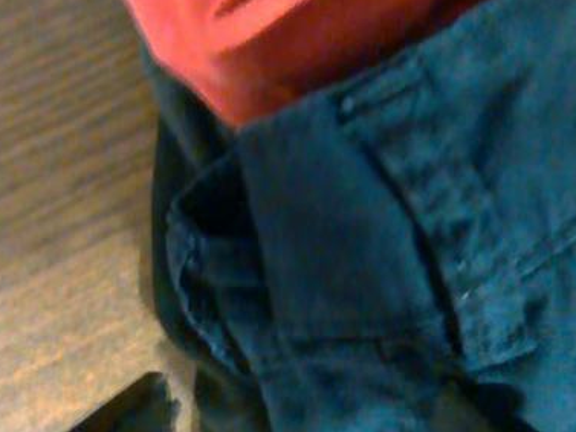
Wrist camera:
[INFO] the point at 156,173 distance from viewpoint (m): 0.13
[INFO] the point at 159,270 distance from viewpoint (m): 0.13
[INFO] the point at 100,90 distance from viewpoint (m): 0.12
